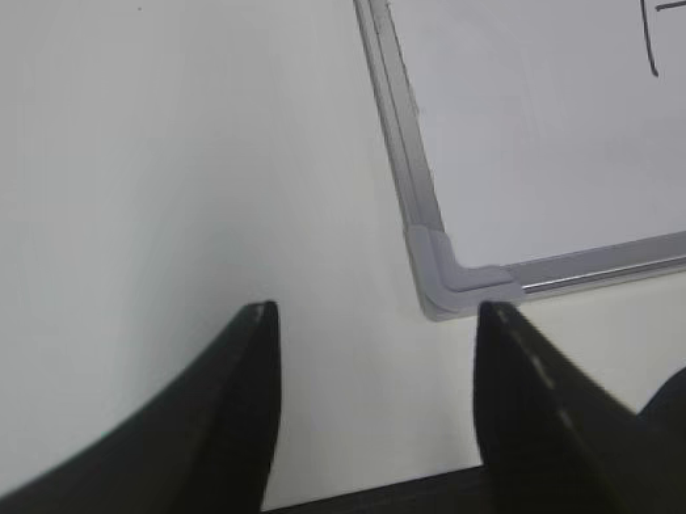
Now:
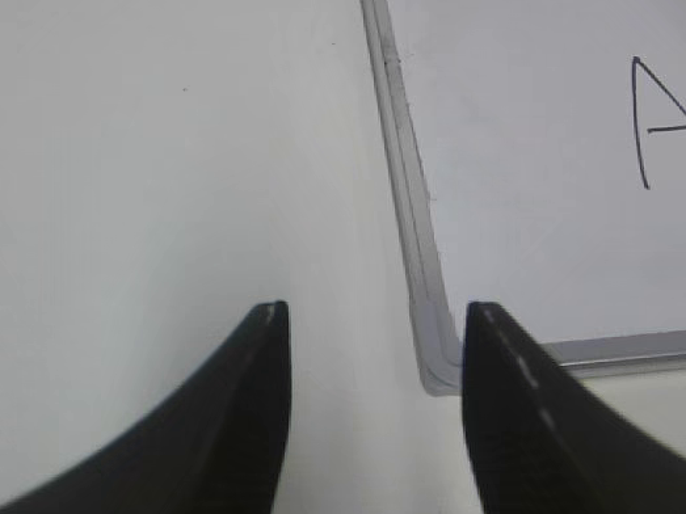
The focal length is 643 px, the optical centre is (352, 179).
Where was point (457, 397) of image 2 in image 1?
[458, 321]
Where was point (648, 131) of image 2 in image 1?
[656, 9]
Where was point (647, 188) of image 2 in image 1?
[655, 73]
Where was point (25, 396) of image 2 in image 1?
[14, 358]
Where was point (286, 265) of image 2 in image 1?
[269, 197]
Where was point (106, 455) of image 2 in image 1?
on the gripper
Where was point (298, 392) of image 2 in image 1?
[293, 330]
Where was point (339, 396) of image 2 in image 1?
[336, 331]
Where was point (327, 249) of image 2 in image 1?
[311, 176]
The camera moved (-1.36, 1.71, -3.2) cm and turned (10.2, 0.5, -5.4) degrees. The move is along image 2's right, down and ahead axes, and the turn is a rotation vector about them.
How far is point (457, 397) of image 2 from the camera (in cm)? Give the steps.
In image 1: (458, 321)
Lens distortion: small
Corrected for the turn = (458, 321) rotated by (-10.2, -0.5, 5.4) degrees = (438, 457)
Shift in y = 457 - 397 = 60 px
Pixels from centre = 457 - 179 = 278 px
Depth = (focal length · move down - pixels from centre · move ahead) / shift = (643 · 1.71 - 278 · (-3.2)) / 60 = (1099.53 - (-889.6)) / 60 = 1989.13 / 60 = 33.2 cm
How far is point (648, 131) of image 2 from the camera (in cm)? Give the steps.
In image 1: (656, 9)
Lens distortion: small
Corrected for the turn = (656, 9) rotated by (-10.2, -0.5, 5.4) degrees = (650, 155)
Shift in y = 155 - 131 = 24 px
Pixels from centre = 155 - 179 = -24 px
Depth = (focal length · move down - pixels from centre · move ahead) / shift = (643 · 1.71 - (-24) · (-3.2)) / 24 = (1099.53 - 76.8) / 24 = 1022.73 / 24 = 42.6 cm
